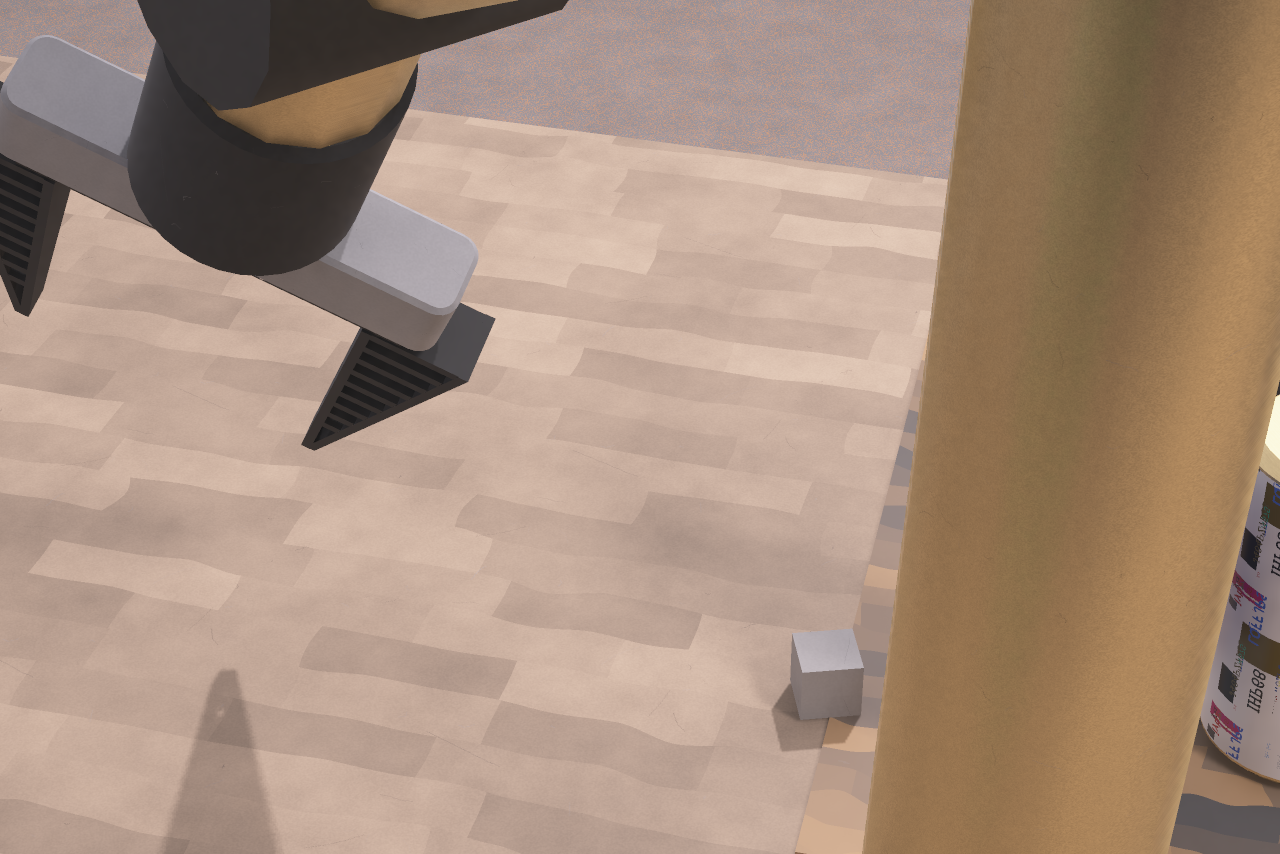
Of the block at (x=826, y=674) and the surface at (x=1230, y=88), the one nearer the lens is the surface at (x=1230, y=88).
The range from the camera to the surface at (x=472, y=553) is 92.9 cm.
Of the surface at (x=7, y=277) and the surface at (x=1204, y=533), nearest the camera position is the surface at (x=1204, y=533).
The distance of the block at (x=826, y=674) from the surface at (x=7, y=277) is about 30.4 cm.
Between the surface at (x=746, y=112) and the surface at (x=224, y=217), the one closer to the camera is the surface at (x=224, y=217).
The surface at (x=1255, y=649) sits 79.8 cm from the camera.
